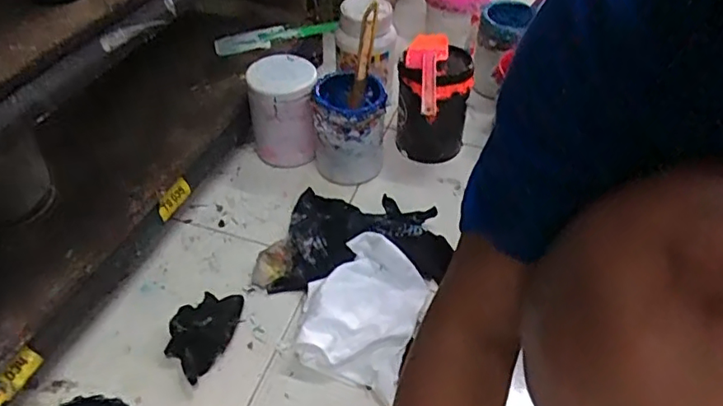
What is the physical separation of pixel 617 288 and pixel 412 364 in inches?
9.29

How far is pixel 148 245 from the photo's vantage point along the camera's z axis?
0.711 metres

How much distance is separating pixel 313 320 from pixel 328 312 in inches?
0.79

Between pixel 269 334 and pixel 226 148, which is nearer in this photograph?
pixel 269 334

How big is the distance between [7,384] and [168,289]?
0.203 meters

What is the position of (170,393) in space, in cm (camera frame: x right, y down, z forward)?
(-21.2, 21.1, 62.4)

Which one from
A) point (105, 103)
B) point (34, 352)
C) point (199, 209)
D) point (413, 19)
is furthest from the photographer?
point (413, 19)

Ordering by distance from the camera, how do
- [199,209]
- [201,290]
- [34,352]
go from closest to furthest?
[34,352] < [201,290] < [199,209]

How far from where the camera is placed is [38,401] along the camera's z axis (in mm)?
606

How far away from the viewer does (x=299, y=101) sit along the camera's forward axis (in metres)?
0.791

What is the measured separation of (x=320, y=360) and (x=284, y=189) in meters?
0.288

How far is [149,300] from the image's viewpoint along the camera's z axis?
69.6cm

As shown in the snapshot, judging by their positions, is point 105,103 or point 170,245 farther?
point 170,245

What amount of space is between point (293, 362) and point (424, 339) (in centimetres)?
26.1

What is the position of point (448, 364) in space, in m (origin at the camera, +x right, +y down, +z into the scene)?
(0.063, 0.116, 0.404)

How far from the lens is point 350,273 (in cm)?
69.2

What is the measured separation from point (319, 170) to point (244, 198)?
0.118 m

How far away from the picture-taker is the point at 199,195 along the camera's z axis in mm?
794

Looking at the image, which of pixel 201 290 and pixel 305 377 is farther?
pixel 201 290

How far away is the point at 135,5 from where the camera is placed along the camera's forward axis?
56.3 centimetres

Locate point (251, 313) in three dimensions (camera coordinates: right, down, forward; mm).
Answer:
(-134, 134, 682)

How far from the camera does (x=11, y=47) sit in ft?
1.555

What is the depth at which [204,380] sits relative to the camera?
24.44 inches
